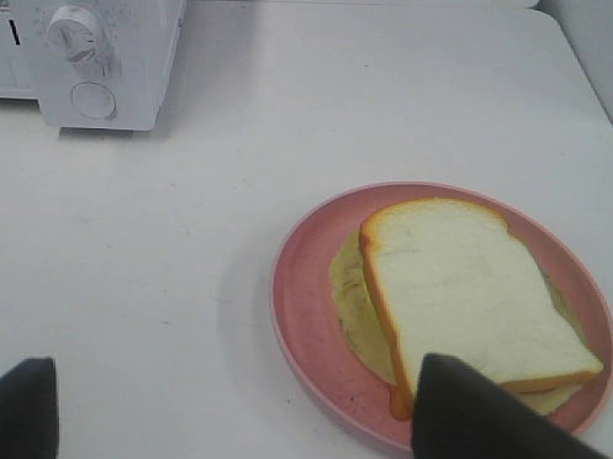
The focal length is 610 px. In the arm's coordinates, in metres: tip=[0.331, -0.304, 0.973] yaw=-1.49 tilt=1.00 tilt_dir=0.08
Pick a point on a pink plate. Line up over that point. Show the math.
Pink plate: at (306, 301)
Spot straight below the gripper: below the image
Error right in the image: about 0.055 m
Error up in the image: about 0.168 m
Image right, in the arm's axes = (cos(yaw), sin(yaw)) = (cos(-1.49), sin(-1.49)) = (0.081, -0.997)
Image up, in the arm's axes = (-sin(yaw), cos(yaw)) = (0.997, 0.081)
Move = error right * image right + error up * image up = 0.055 * (0.081, -0.997) + 0.168 * (0.997, 0.081) = (0.172, -0.041) m
New position = tip + move = (0.331, -0.304) + (0.172, -0.041) = (0.503, -0.345) m
Length of the move = sqrt(0.172^2 + (-0.041)^2) = 0.177 m
Already lined up (within 0.02 m)? 0.177 >= 0.02, so no
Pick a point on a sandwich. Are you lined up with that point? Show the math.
Sandwich: at (464, 296)
Spot straight below the gripper: below the image
Error right in the image: about 0.141 m
Error up in the image: about 0.143 m
Image right, in the arm's axes = (cos(yaw), sin(yaw)) = (cos(-1.49), sin(-1.49)) = (0.081, -0.997)
Image up, in the arm's axes = (-sin(yaw), cos(yaw)) = (0.997, 0.081)
Move = error right * image right + error up * image up = 0.141 * (0.081, -0.997) + 0.143 * (0.997, 0.081) = (0.154, -0.129) m
New position = tip + move = (0.331, -0.304) + (0.154, -0.129) = (0.485, -0.433) m
Length of the move = sqrt(0.154^2 + (-0.129)^2) = 0.201 m
Lined up (within 0.02 m)? 0.201 >= 0.02, so no
